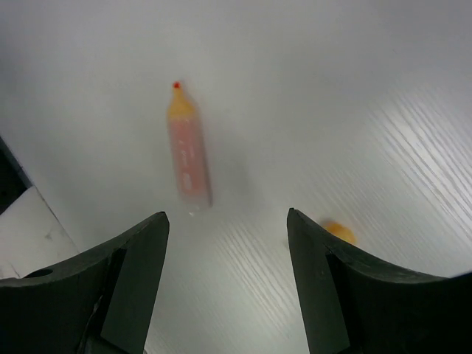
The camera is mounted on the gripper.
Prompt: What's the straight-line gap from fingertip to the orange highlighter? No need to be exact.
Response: 10 cm.

